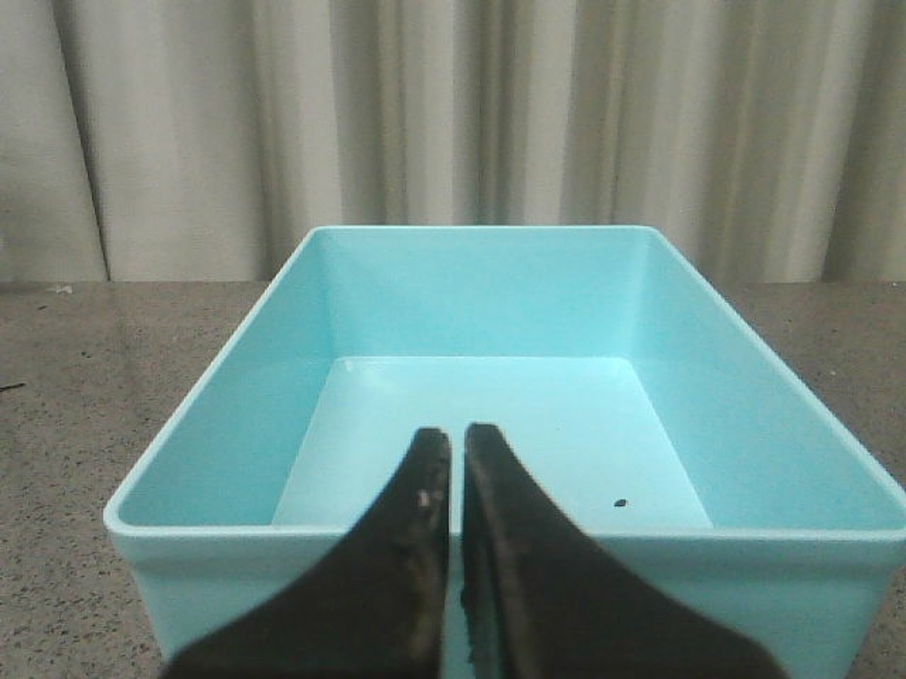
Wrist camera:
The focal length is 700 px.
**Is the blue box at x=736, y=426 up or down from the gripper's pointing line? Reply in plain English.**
Go down.

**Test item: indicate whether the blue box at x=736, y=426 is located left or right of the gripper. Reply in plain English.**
Right, judging by the image.

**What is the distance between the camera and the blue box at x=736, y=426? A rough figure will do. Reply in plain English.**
It's 318 millimeters away.

